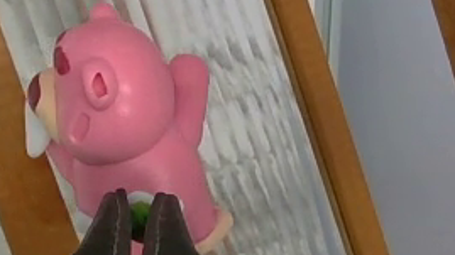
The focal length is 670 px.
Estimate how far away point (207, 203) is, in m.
0.167
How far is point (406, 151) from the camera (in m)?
0.481
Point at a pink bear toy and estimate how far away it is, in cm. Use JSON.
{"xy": [117, 110], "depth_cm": 14.5}
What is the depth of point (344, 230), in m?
0.265
